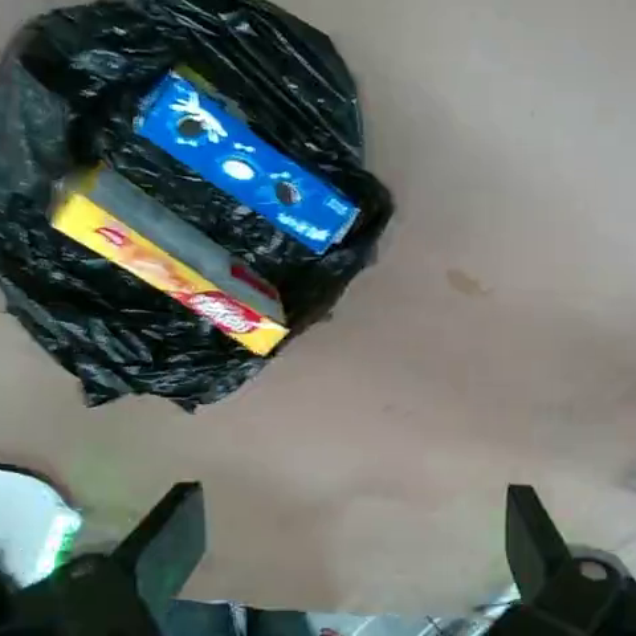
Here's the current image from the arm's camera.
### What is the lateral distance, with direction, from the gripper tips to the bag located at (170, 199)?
left 0.192 m

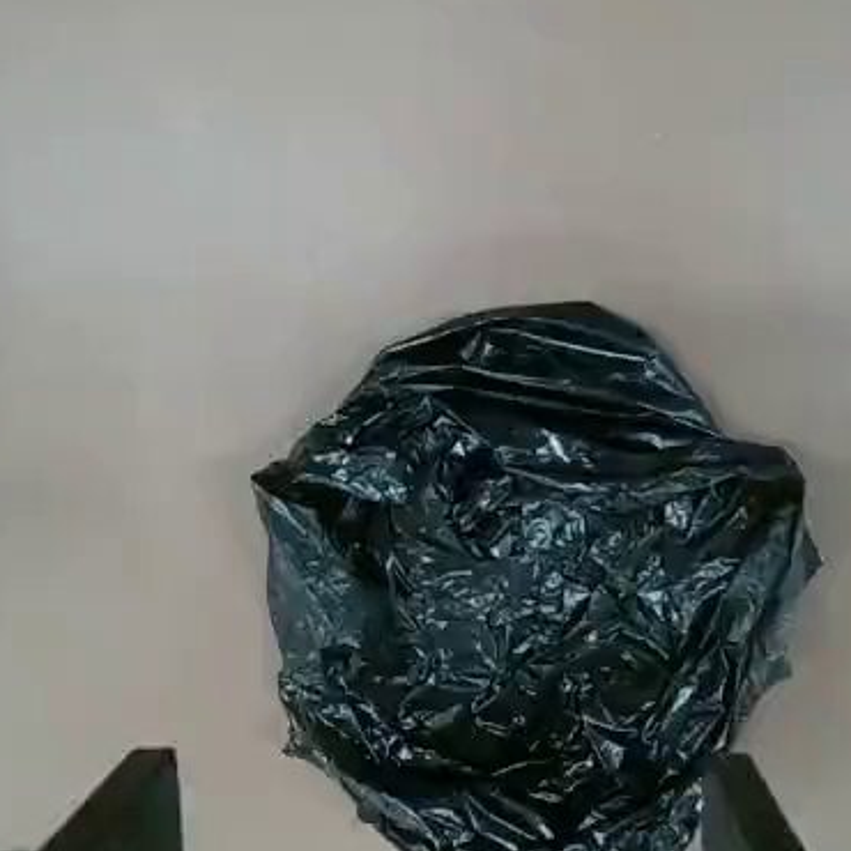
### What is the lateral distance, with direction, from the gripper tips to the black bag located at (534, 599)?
right 0.027 m

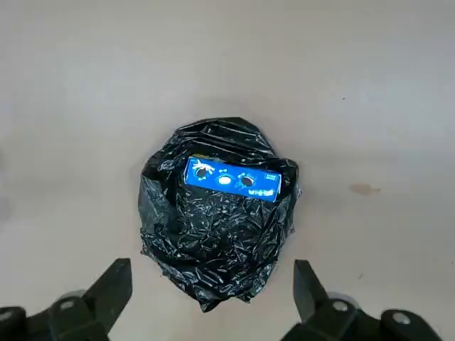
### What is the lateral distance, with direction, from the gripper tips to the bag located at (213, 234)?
left 0.032 m

